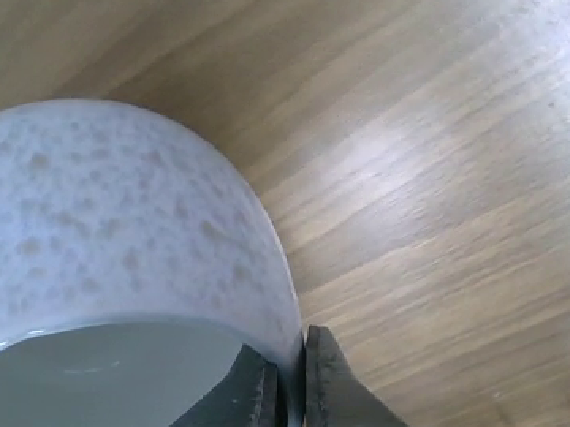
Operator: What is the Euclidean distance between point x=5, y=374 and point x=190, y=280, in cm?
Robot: The distance from point x=5, y=374 to point x=190, y=280 is 8 cm.
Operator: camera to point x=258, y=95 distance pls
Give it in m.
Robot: Along the camera's viewing axis, point x=258, y=95 is 0.18 m out.
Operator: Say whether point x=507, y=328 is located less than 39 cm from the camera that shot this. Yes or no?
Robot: Yes.
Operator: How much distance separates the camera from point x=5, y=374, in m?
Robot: Point x=5, y=374 lies at roughly 0.16 m from the camera.
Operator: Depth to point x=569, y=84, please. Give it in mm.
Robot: In this image, the depth of point x=569, y=84 is roughly 172 mm.
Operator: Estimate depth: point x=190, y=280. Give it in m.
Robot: Point x=190, y=280 is at a depth of 0.11 m.
